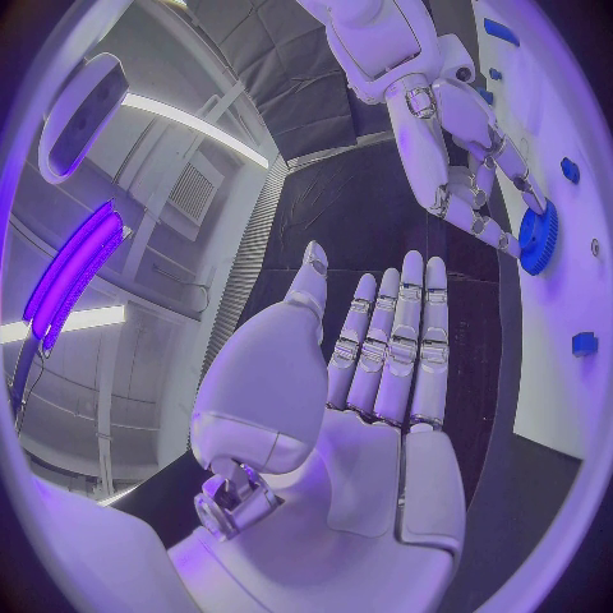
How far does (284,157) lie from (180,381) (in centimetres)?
201.6

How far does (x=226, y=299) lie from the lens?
144.0 centimetres

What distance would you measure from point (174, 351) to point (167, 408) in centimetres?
54.5

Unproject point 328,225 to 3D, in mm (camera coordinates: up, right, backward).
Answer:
(388, 116, -973)

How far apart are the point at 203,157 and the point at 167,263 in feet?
3.963

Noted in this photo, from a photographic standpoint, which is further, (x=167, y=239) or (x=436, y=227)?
(x=167, y=239)

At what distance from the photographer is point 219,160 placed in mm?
1911

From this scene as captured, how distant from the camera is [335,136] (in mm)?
1027

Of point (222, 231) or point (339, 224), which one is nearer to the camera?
point (339, 224)

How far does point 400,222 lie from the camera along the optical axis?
72.3 centimetres

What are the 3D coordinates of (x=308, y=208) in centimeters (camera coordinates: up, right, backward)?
(54.4, -0.3, -112.0)

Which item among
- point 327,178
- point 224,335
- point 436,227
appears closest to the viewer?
point 436,227

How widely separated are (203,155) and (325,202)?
1959 millimetres

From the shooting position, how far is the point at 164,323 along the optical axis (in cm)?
156.3

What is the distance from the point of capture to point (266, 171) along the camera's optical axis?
5.733 ft

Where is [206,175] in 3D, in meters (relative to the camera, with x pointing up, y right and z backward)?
(1.406, -1.357, -1.827)

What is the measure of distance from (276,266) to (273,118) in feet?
3.017

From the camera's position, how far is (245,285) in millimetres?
1305

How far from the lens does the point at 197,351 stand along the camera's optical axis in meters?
1.492

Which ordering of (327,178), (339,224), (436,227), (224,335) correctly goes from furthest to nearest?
(224,335) → (327,178) → (339,224) → (436,227)

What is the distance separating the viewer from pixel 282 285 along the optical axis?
41.07 inches

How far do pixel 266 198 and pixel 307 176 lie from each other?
0.489 meters

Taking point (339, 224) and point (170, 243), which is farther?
point (170, 243)
